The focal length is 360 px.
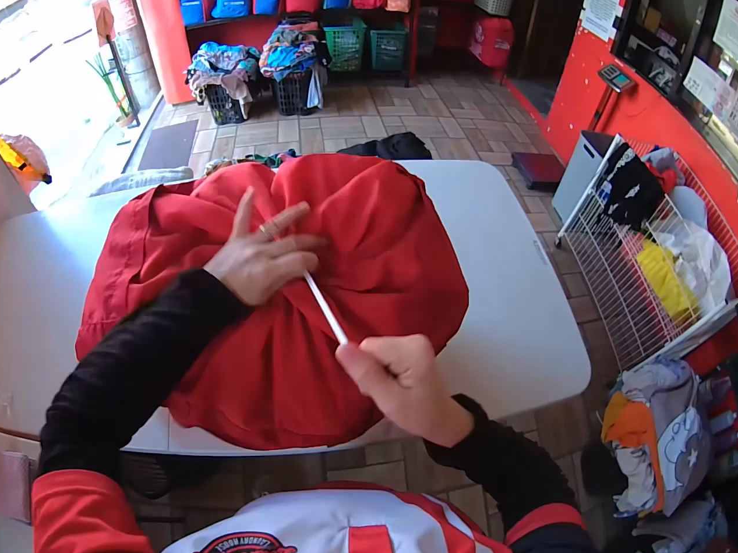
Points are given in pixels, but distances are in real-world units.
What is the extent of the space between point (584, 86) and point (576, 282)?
1.44m

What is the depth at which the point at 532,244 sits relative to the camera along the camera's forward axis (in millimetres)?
865

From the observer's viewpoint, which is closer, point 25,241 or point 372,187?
point 372,187

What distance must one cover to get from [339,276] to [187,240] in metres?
0.18

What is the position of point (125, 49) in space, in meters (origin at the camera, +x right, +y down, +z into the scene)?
(-2.359, -2.349, 2.440)

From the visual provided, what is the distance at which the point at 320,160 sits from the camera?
1.294ft

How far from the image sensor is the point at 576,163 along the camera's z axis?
1.79m

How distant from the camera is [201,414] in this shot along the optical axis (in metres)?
0.35

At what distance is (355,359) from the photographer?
241 mm

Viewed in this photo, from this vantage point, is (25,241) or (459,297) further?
(25,241)

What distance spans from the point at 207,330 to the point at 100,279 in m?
0.17

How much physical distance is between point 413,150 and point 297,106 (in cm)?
150.6

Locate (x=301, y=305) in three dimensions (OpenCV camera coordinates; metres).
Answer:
(-0.068, 0.030, 0.361)

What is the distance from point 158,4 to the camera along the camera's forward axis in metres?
1.78

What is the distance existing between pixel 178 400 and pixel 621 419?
4.362 ft

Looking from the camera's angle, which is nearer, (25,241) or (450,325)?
(450,325)

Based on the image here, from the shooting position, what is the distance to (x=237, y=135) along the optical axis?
90.45 inches

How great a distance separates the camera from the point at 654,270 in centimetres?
121.0

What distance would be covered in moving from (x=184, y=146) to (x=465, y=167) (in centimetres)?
212.9

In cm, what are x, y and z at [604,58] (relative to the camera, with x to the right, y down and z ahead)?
(162.8, -142.3, 165.8)

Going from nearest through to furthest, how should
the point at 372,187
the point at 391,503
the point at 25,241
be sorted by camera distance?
1. the point at 391,503
2. the point at 372,187
3. the point at 25,241

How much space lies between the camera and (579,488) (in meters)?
1.16

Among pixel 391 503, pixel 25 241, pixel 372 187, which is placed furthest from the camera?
pixel 25 241
